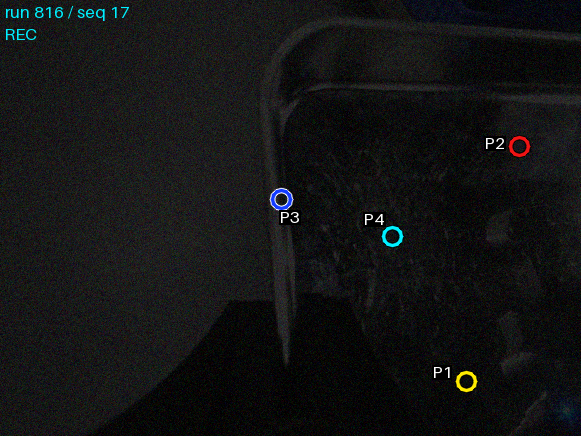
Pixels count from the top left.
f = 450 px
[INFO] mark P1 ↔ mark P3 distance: 98 millimeters
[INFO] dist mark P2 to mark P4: 75 millimeters
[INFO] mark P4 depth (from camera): 170 millimeters
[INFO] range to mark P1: 170 millimeters
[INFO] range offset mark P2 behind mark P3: 42 millimeters
